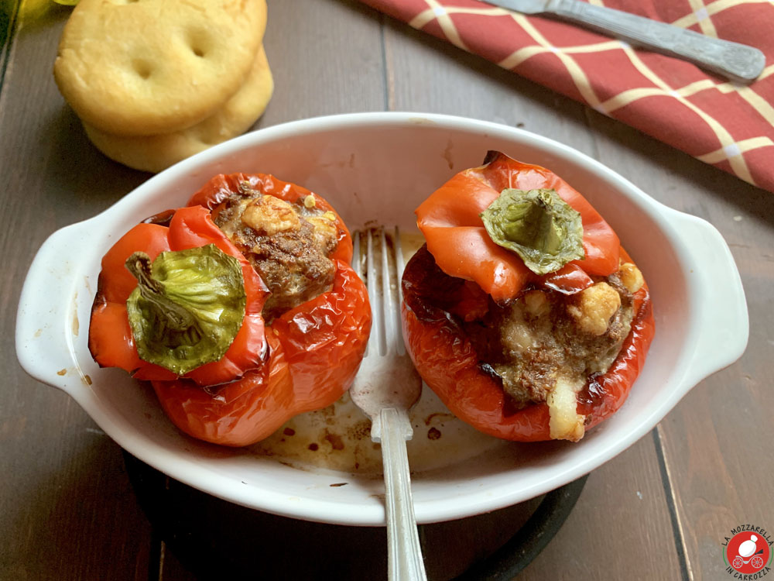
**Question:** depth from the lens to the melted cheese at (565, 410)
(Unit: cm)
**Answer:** 28.7

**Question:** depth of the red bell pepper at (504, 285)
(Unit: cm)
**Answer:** 27.9

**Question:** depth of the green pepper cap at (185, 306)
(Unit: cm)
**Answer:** 25.5

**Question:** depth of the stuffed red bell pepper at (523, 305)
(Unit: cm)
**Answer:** 29.3

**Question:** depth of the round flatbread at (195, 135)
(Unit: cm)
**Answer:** 38.3

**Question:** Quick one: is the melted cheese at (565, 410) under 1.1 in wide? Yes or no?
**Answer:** Yes

